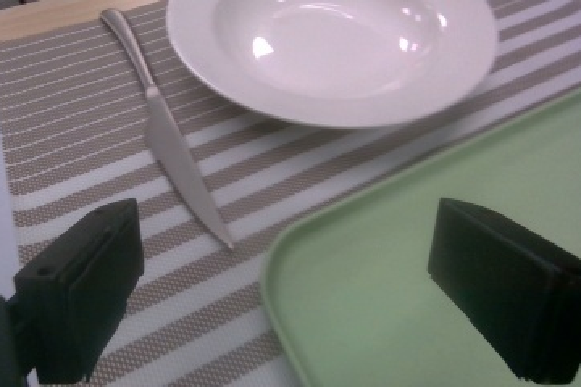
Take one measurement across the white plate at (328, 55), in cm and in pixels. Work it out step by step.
True size ~ 17.7 cm
Edges: (184, 64), (491, 64)
Size in pixels = 491 - 184 = 307 px
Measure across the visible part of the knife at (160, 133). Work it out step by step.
True size ~ 2.2 cm
Edges: (145, 141), (177, 125)
Size in pixels = sqrt((177 - 145)**2 + (141 - 125)**2) = 36 px
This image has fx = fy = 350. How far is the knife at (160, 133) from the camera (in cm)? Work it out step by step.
Distance = focal length * true size / size in pixels = 350 * 2.2 / 36 = 21.4 cm
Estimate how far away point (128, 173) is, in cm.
20.0
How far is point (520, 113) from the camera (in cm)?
22.3
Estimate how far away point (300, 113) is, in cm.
18.1
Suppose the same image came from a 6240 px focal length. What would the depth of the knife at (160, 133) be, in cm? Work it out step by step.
Distance = focal length * true size / size in pixels = 6240 * 2.2 / 36 = 381.3 cm
